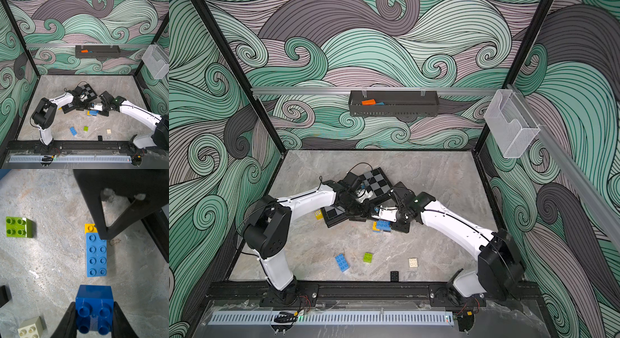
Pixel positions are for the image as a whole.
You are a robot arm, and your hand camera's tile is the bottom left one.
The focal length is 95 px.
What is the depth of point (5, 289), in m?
0.19
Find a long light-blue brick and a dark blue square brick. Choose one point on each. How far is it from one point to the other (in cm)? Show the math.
Long light-blue brick: at (96, 255), depth ≈ 14.2 cm
Dark blue square brick: at (94, 309), depth ≈ 7.8 cm
Offset across the image ≈ 4.0 cm
Depth offset = 14.2 - 7.8 = 6.4 cm
Straight-line distance = √(offset across the image² + depth offset²) = √(4.0² + 6.4²) = 7.5 cm
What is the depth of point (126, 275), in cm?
21.8
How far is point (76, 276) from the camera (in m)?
0.20
